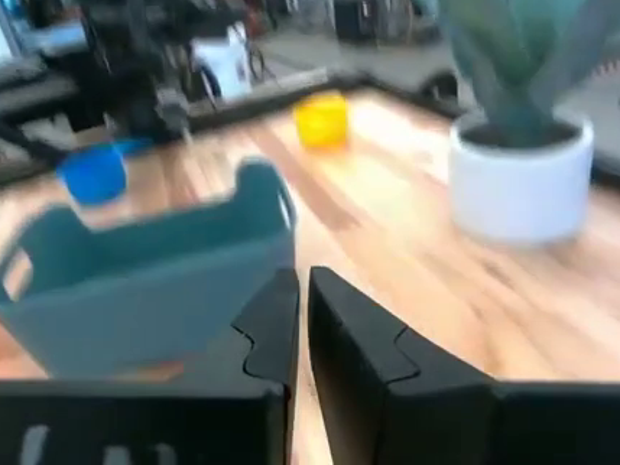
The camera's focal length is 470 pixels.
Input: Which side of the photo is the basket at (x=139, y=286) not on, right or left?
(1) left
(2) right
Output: 2
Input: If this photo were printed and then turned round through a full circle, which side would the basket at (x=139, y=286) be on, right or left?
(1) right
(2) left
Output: 2
